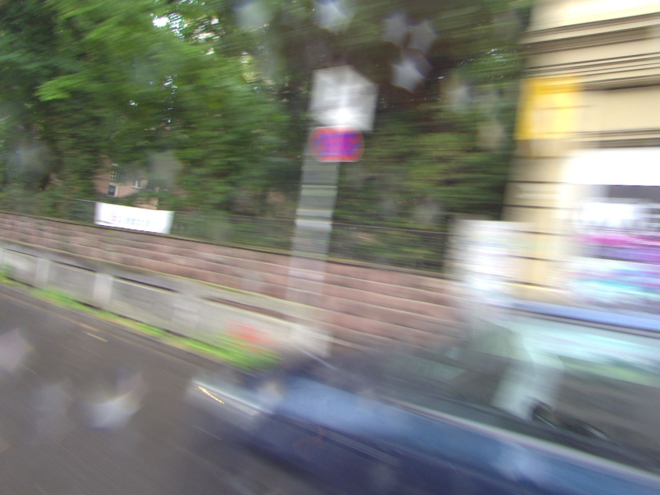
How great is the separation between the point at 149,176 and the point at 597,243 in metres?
10.1

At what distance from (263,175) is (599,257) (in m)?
6.56

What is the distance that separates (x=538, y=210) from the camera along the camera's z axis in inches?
200

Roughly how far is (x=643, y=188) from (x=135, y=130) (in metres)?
12.2

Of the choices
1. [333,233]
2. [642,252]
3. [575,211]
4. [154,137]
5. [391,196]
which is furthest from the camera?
[154,137]

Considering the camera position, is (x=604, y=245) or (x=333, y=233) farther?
(x=333, y=233)

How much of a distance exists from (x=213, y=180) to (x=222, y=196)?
47 cm

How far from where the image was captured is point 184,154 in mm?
10204

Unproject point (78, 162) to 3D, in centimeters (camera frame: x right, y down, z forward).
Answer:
(-727, -236, 1235)

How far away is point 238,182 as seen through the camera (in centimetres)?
1125

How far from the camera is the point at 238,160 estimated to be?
30.7 ft

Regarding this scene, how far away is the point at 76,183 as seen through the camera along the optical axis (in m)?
12.5

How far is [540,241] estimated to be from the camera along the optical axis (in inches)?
199

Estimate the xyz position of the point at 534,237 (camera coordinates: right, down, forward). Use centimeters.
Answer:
(265, -13, 511)

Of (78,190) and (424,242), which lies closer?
(424,242)

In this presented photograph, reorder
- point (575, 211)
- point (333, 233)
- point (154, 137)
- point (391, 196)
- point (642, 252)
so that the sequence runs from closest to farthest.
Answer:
1. point (642, 252)
2. point (575, 211)
3. point (391, 196)
4. point (333, 233)
5. point (154, 137)

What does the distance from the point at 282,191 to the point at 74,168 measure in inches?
310

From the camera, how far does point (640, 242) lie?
15.2ft

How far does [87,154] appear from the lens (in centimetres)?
1245

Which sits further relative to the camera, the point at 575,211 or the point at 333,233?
the point at 333,233

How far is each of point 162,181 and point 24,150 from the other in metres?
7.22

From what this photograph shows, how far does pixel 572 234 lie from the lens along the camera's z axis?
16.7 ft

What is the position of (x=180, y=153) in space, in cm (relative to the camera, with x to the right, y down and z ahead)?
(-365, -222, 1034)
